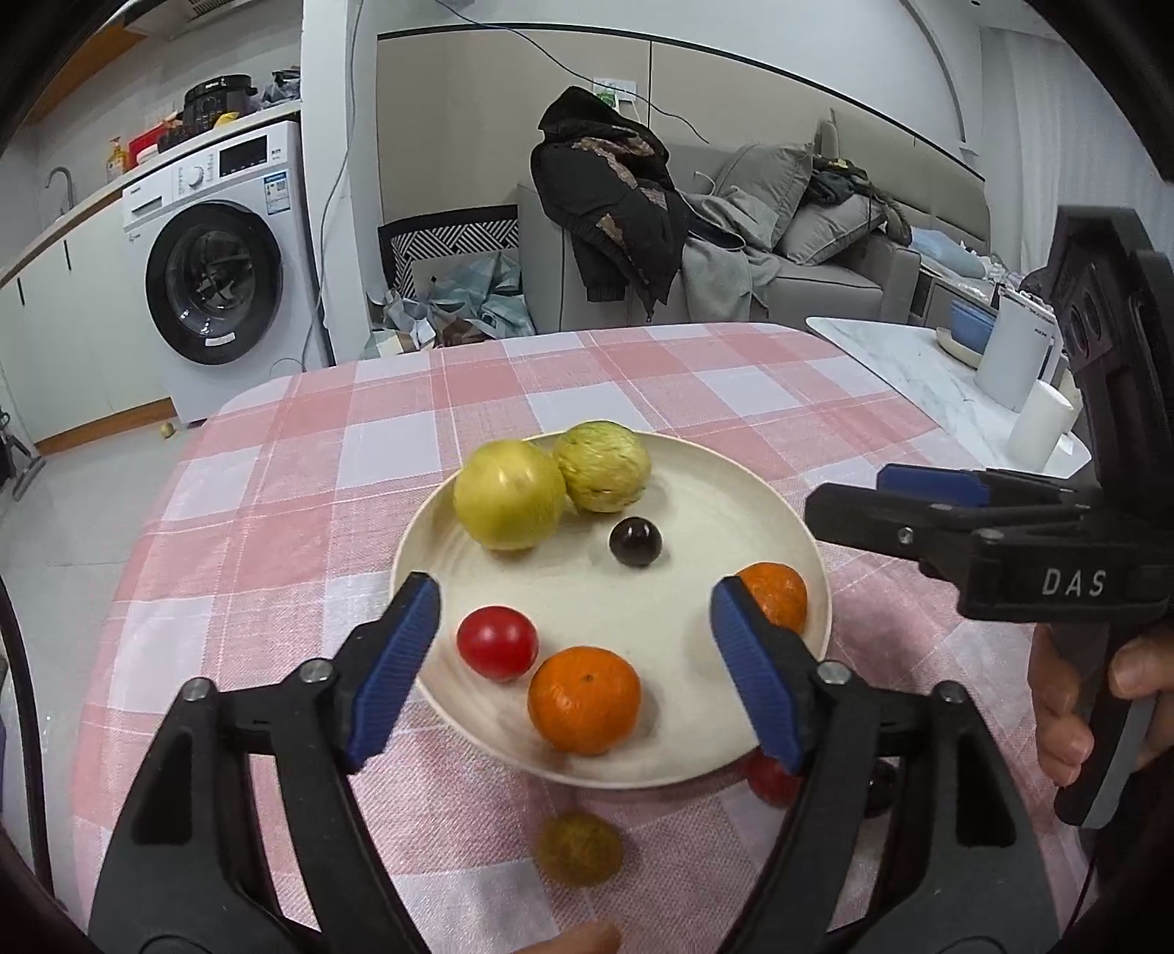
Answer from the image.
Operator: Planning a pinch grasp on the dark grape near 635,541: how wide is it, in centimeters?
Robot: 2.4 cm
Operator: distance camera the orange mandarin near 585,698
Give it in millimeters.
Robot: 132 mm
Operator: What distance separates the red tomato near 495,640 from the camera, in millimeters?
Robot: 153 mm
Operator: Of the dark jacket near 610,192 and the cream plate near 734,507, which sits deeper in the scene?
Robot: The dark jacket
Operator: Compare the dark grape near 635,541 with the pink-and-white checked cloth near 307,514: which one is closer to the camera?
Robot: The dark grape
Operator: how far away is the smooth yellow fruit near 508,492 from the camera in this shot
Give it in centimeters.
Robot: 18.9 cm
